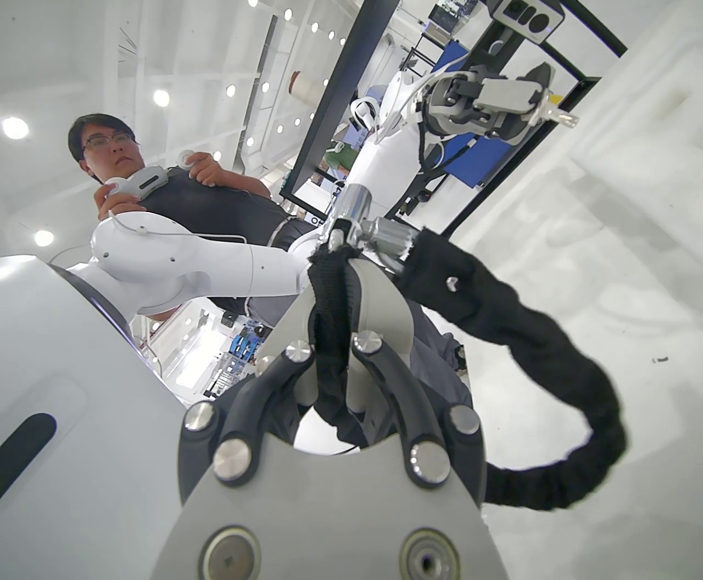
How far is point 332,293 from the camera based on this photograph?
10.4cm

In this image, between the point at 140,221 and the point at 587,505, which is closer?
the point at 587,505

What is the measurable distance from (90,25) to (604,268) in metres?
4.194

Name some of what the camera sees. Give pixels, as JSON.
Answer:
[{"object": "shiny metal cylinder", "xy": [355, 213]}, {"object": "black fabric-sleeved cable", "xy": [521, 340]}]

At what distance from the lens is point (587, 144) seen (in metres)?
0.347

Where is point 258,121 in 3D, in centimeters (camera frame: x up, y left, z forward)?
(331.4, 180.9, 541.6)

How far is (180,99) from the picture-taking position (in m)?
3.798

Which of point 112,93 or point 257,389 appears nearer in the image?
point 257,389

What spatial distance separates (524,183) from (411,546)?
2.122ft

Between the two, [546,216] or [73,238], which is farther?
[73,238]

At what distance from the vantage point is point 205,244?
39.1 cm

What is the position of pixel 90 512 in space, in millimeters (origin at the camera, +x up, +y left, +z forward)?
(-180, 196, 179)

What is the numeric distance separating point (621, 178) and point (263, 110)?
6.380 m

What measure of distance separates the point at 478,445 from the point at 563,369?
0.314 ft

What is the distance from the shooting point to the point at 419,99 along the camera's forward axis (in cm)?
27.1

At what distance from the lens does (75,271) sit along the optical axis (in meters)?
0.284

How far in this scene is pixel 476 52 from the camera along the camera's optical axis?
27.8 centimetres

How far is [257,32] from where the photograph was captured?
414.9 centimetres
